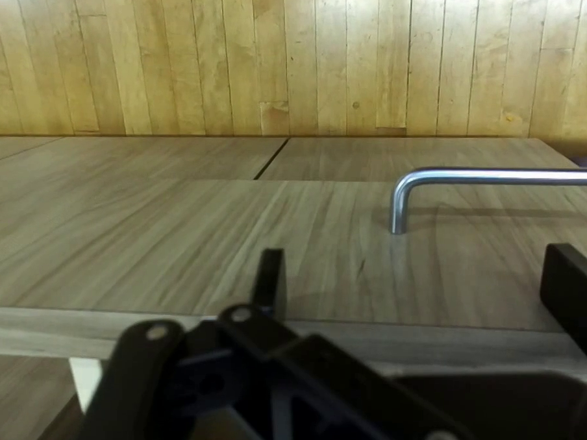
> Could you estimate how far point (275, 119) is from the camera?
About 94.3 cm
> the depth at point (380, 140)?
About 83.5 cm
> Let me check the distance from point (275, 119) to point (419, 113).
About 28.0 cm
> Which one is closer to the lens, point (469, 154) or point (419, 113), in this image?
Point (469, 154)
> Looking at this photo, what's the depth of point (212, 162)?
About 70.3 cm
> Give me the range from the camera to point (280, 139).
About 83.9 cm
